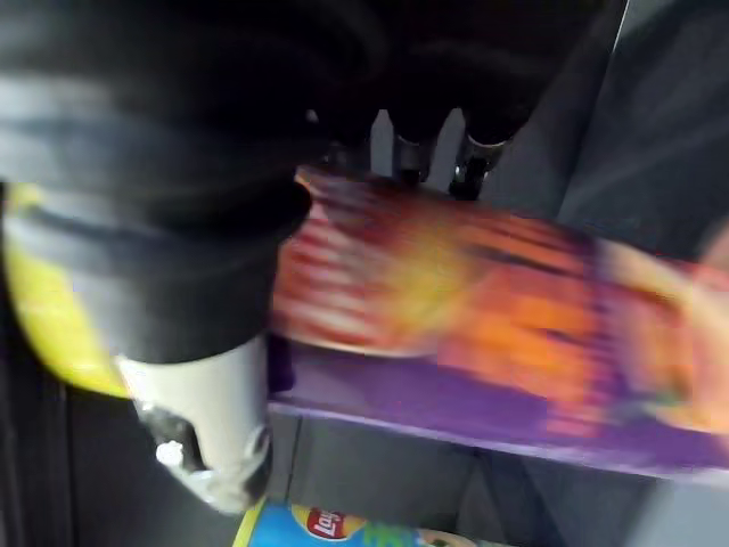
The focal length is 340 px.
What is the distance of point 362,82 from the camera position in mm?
65

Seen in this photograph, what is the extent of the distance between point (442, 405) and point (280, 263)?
2.07 inches

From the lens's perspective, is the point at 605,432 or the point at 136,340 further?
the point at 605,432

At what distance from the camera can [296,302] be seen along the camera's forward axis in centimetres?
8.5

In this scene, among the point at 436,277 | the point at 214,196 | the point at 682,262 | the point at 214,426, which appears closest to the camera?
the point at 214,196

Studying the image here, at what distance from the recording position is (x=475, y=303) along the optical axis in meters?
0.09

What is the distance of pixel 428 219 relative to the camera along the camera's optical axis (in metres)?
0.10

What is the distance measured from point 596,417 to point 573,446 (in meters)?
0.01

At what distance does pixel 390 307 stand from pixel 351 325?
0.44 inches

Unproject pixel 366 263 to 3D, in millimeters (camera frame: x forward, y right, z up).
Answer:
(90, 3, 6)

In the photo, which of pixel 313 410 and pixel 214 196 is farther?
pixel 313 410

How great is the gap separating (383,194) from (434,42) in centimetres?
4.0

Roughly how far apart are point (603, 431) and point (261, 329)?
8.8 centimetres

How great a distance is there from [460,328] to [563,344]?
0.03 m

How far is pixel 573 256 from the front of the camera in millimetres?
103

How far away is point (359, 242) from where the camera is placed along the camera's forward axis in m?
0.09

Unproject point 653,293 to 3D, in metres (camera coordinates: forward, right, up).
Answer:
(0.102, 0.088, -0.002)

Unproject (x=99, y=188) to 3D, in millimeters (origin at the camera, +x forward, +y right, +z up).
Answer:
(44, -32, 13)

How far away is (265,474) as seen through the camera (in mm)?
86

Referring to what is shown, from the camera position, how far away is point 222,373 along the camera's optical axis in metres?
0.06

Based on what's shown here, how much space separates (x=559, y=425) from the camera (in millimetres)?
86

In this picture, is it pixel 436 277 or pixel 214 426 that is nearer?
pixel 214 426

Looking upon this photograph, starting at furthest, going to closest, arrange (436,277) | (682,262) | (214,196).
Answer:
(682,262), (436,277), (214,196)
